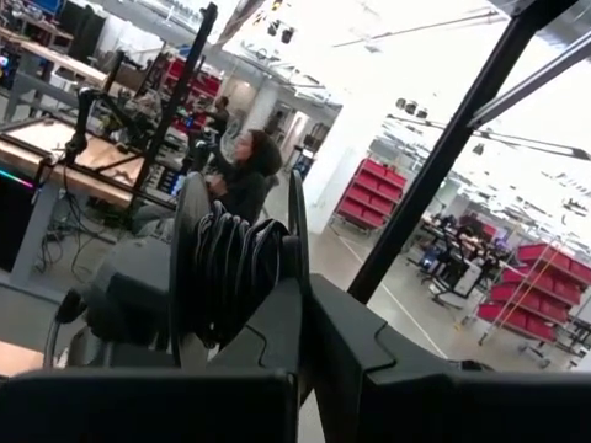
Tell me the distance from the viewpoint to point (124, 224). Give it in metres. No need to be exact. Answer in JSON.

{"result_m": 2.96}

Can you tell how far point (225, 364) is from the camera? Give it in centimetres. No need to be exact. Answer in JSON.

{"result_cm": 6}

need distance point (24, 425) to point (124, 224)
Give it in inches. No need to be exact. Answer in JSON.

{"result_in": 126}

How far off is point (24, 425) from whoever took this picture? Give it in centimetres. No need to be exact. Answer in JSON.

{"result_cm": 3}

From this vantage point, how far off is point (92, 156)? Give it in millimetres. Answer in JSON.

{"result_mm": 2166}

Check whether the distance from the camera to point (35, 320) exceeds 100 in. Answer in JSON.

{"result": false}

